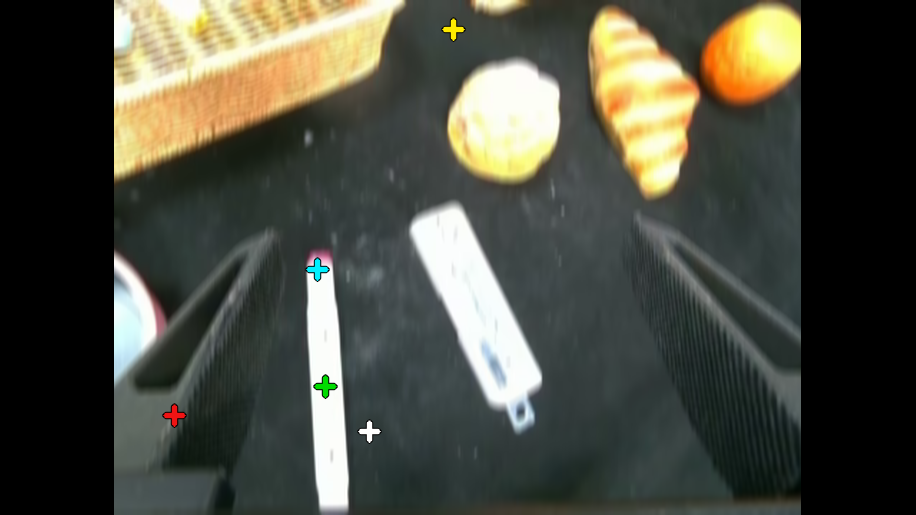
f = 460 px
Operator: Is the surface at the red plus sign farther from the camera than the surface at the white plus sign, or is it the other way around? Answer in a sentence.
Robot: It's the surface at the white plus sign.
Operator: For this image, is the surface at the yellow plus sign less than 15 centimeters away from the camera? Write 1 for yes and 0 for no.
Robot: 0
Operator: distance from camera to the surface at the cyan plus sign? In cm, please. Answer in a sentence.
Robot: I'd say 25.2 centimeters.
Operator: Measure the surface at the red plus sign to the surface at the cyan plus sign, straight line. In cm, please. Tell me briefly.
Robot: About 19.0 centimeters.
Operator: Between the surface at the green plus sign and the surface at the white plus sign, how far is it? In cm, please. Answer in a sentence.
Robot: That's roughly 3.9 centimeters.
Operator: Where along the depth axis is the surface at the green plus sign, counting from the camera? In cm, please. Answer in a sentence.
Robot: Its depth is about 23.8 centimeters.
